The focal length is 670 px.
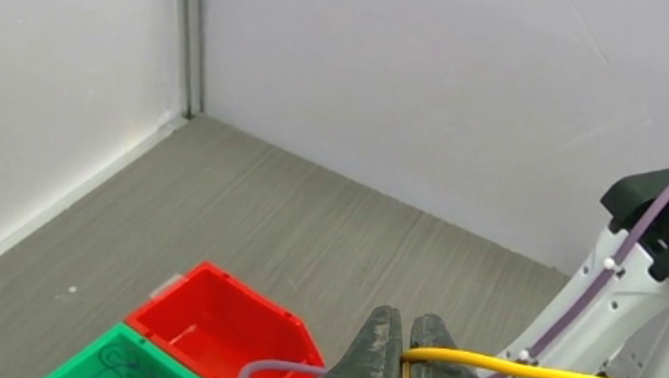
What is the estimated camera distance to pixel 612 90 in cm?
81.3

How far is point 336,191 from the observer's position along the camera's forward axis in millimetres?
1035

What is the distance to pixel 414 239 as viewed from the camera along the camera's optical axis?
97.2 cm

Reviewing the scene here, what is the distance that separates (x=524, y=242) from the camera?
974 millimetres

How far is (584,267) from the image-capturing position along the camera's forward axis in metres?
0.464

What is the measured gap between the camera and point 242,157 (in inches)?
42.32

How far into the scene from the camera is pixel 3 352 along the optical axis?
759 mm

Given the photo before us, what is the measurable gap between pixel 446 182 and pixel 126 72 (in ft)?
1.595

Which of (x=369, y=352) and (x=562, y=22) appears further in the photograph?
(x=562, y=22)

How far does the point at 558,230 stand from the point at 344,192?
326 mm

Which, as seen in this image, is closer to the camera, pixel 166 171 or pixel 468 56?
pixel 468 56

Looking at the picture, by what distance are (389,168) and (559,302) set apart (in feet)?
1.914

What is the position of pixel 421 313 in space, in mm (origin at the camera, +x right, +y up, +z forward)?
(116, -164, 864)

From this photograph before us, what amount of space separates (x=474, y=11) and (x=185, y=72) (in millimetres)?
491

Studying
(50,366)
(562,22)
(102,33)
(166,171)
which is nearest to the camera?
(50,366)

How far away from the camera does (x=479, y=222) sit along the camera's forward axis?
99.5 cm

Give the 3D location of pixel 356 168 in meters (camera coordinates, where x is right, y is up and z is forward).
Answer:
(0.038, 0.032, 1.060)
